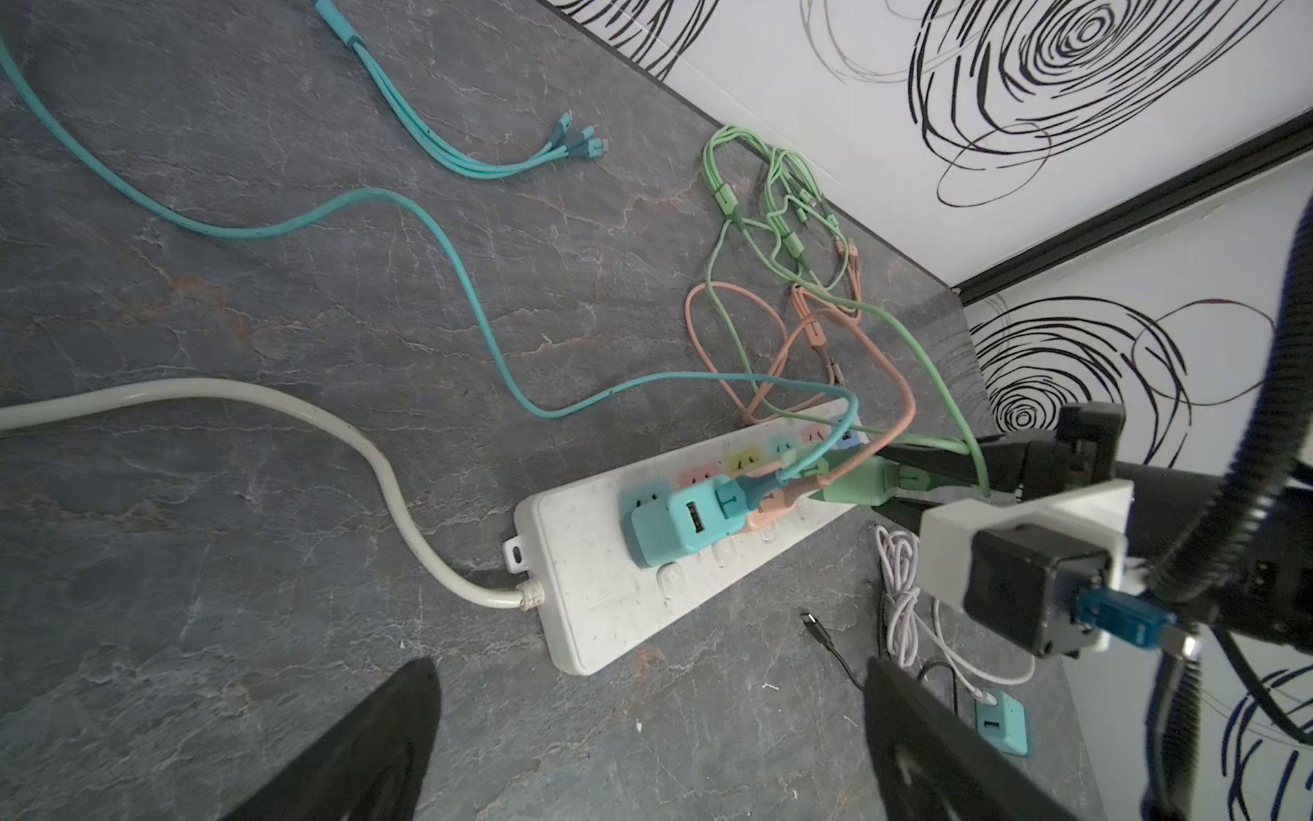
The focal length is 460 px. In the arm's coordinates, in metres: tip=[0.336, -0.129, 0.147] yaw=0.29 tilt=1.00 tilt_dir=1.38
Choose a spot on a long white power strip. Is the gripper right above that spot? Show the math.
Long white power strip: at (613, 600)
Spot straight below the gripper: (466, 641)
Error right in the picture ~ 0.057 m
Error up in the picture ~ 0.015 m
Picture right, in the arm's axes = (cos(yaw), sin(yaw)) = (cos(0.29), sin(0.29)) = (0.958, 0.286)
Picture up, in the arm's axes = (-sin(yaw), cos(yaw)) = (-0.286, 0.958)
Move = error right * picture right + error up * picture up = 0.057 * (0.958, 0.286) + 0.015 * (-0.286, 0.958) = (0.050, 0.031) m
Target = tip + move = (0.336, -0.129) + (0.050, 0.031) = (0.386, -0.098) m
Length of the move = sqrt(0.050**2 + 0.031**2) = 0.059 m
Lined up (within 0.02 m)? 0.059 >= 0.02, so no
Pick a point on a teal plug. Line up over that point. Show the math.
Teal plug: at (672, 528)
Spot straight below the gripper: (466, 641)
Error right in the picture ~ 0.065 m
Error up in the picture ~ 0.042 m
Picture right, in the arm's axes = (cos(yaw), sin(yaw)) = (cos(0.29), sin(0.29)) = (0.958, 0.286)
Picture up, in the arm's axes = (-sin(yaw), cos(yaw)) = (-0.286, 0.958)
Move = error right * picture right + error up * picture up = 0.065 * (0.958, 0.286) + 0.042 * (-0.286, 0.958) = (0.050, 0.059) m
Target = tip + move = (0.336, -0.129) + (0.050, 0.059) = (0.386, -0.070) m
Length of the move = sqrt(0.050**2 + 0.059**2) = 0.077 m
Already lined up (within 0.02 m)? 0.077 >= 0.02, so no
